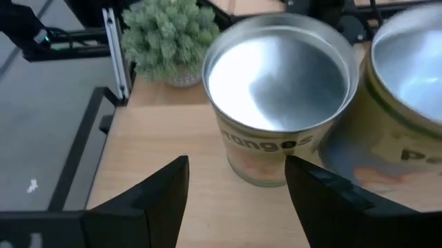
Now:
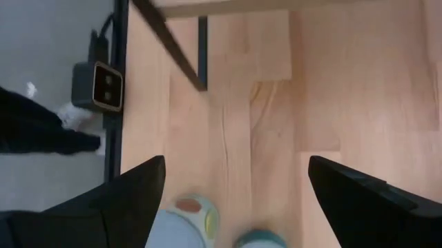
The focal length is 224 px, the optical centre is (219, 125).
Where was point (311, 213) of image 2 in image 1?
out of view
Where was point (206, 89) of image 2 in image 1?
out of view
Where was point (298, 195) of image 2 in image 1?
out of view
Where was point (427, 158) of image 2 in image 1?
out of view
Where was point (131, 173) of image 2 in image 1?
on the gripper
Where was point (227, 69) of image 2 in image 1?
out of view
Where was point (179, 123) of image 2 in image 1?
out of view
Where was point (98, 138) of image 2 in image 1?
out of view
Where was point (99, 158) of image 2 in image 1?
out of view
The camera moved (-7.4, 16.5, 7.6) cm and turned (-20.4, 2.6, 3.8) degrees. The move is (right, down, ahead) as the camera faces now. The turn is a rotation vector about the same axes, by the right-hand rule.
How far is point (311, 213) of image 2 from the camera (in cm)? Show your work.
Match in image 1: out of view, so can't triangulate
Depth ≈ 22.1 cm
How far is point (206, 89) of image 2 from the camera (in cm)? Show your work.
Match in image 1: out of view, so can't triangulate
Depth ≈ 24.5 cm
